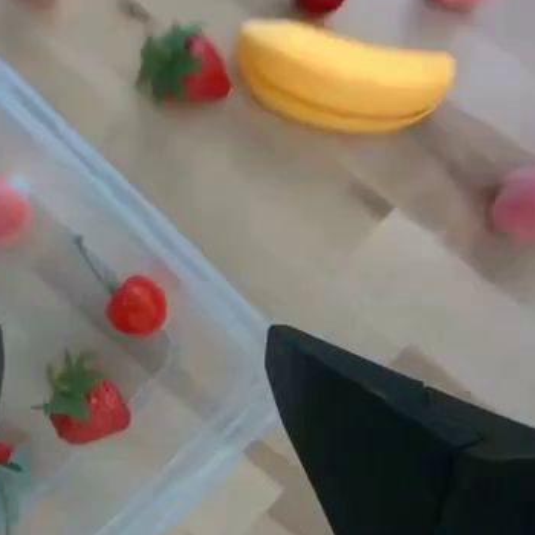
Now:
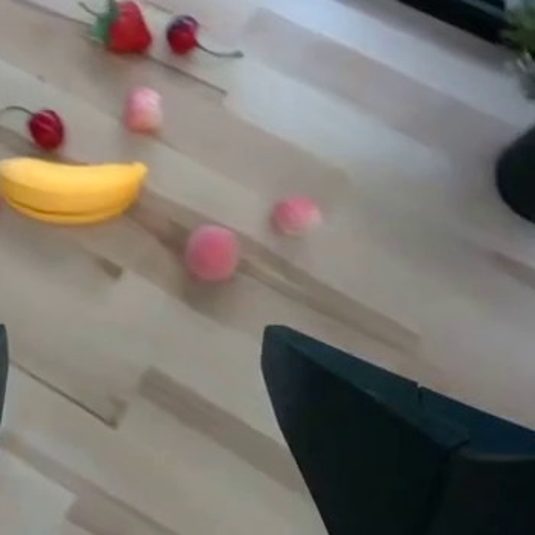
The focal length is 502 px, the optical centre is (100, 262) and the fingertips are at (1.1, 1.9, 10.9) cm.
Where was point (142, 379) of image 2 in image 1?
[397, 361]
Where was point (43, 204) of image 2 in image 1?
[309, 92]
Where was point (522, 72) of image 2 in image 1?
out of view
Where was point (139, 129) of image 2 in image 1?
[448, 3]
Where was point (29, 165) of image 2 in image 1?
[296, 33]
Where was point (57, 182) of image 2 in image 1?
[336, 63]
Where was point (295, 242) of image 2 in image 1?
out of view
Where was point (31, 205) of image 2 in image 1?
[291, 91]
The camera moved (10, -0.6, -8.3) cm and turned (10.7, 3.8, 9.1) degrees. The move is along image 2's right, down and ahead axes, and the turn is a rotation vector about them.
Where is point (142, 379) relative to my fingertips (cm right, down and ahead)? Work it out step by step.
In image 1: (397, 361)
Lens distortion: small
Corrected for the turn = (397, 361) rotated by (-10.7, -3.8, -9.1) degrees = (385, 410)
Parallax in x = 385 − 142 = 243 px
Pixels from centre = 385 − 100 = 285 px
Depth = (focal length × move right − pixels from centre × move ahead) / parallax = (502 × 10 − 285 × (-8.3)) / 243 = (5020 − (-2365.5)) / 243 = 7385.5 / 243 = 30.4 cm
Right of the camera = (x − centre x) × depth / focal length = (142 − 100) × 30.4 / 502 = 2.5 cm
Down from the camera = (y − centre y) × depth / focal length = (379 − 262) × 30.4 / 502 = 7.1 cm
Offset = (right, down, depth) − fingertips = (2.5, 7.1, 30.4) − (1.1, 1.9, 10.9) = (1.4, 5.2, 19.5) cm
Between the fingers? no
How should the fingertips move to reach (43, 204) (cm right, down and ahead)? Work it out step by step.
In image 1: (309, 92)
Lens distortion: small
Corrected for the turn = (309, 92) rotated by (-10.7, -3.8, -9.1) degrees = (242, 168)
Parallax in x = 242 − 43 = 199 px
Pixels from centre = 242 − 100 = 142 px
Depth = (focal length × move right − pixels from centre × move ahead) / parallax = (502 × 10 − 142 × (-8.3)) / 199 = (5020 − (-1178.6)) / 199 = 6198.6 / 199 = 31.1 cm
Right of the camera = (x − centre x) × depth / focal length = (43 − 100) × 31.1 / 502 = -3.5 cm
Down from the camera = (y − centre y) × depth / focal length = (204 − 262) × 31.1 / 502 = -3.6 cm
Offset = (right, down, depth) − fingertips = (-3.5, -3.6, 31.1) − (1.1, 1.9, 10.9) = (-4.6, -5.5, 20.2) cm
Between the fingers? no
